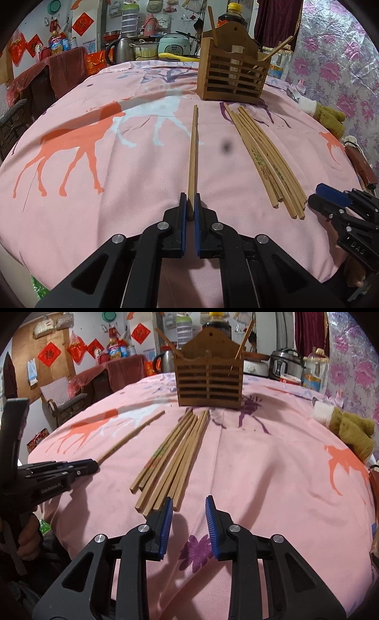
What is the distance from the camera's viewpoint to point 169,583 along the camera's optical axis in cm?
7.3

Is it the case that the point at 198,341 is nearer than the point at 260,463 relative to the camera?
No

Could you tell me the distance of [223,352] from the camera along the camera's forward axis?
254 millimetres

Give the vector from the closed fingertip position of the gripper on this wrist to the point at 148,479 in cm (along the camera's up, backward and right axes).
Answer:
(1.8, -3.1, -4.8)

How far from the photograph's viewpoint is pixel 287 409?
28.5cm

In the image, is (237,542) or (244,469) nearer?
(237,542)

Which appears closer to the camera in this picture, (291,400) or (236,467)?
(236,467)

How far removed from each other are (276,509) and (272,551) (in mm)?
80

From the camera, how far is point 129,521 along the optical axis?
12.3 centimetres

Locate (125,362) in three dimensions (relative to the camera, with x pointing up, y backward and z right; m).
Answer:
(1.327, -1.432, -0.843)

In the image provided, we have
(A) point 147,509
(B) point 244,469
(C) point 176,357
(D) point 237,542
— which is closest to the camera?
(D) point 237,542

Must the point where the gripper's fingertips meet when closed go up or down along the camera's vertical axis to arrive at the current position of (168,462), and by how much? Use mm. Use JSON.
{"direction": "up", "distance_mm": 38}

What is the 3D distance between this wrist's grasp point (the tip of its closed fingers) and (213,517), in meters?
0.045

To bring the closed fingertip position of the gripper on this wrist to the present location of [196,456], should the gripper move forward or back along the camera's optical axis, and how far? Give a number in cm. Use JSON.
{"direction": "forward", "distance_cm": 5.5}

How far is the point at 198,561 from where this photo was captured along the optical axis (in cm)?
8.2

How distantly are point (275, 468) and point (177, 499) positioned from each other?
0.395ft

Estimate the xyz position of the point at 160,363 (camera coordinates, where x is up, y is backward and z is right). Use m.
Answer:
(0.782, -0.936, -0.228)

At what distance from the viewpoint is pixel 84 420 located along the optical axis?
318 millimetres

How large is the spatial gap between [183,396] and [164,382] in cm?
33.3

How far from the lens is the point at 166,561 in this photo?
0.094 metres

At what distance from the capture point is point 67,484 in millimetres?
121

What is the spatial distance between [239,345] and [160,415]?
24.6 cm

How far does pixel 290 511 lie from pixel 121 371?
2.036m

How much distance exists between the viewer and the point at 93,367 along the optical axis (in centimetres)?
122.1

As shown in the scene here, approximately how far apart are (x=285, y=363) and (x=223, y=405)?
76.6cm

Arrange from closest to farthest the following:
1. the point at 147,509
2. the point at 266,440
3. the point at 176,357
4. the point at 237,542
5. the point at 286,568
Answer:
the point at 286,568, the point at 237,542, the point at 147,509, the point at 266,440, the point at 176,357

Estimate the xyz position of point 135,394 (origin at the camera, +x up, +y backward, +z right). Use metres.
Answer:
(0.249, -0.458, -0.196)
